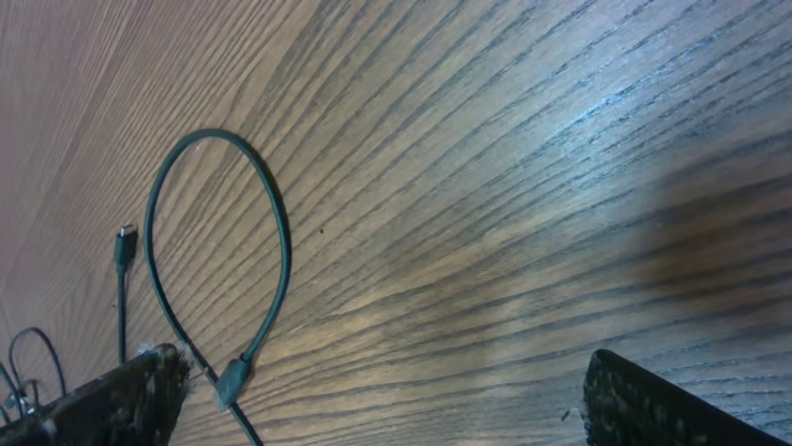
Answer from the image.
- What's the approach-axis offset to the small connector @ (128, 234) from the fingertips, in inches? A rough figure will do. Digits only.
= 7
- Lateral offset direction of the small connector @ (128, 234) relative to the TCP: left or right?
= left
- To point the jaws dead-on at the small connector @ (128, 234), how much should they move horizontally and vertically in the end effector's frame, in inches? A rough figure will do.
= 7 left and 2 down
